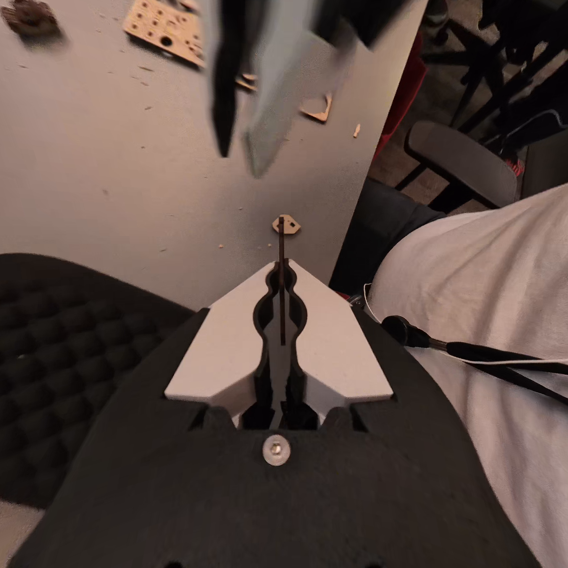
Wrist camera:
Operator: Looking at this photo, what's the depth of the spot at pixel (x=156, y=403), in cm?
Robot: It's roughly 6.3 cm from the lens.
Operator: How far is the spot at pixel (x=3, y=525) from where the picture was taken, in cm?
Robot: Estimated at 13.5 cm.
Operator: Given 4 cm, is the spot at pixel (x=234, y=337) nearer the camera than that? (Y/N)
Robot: N
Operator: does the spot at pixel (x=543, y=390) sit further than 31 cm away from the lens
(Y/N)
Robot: N
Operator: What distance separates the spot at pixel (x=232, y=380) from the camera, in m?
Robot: Roughly 0.068 m from the viewpoint.
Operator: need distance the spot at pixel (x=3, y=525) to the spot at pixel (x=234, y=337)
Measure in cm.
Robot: It comes to 19.2 cm.
